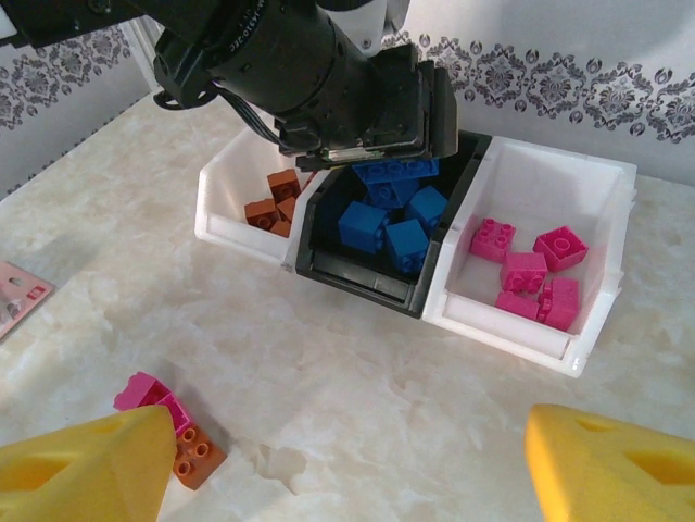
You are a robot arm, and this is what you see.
<question>If this image were shown on a transparent display and viewed from its back, is the pink brick at column 491, row 244 to the right or left of the orange-brown lego at column 199, row 457?</question>
<answer>Left.</answer>
<question>Would pushing the blue lego at column 363, row 223 to the right, as seen from the camera, move it toward the orange-brown lego at column 199, row 457?</question>
<answer>No.</answer>
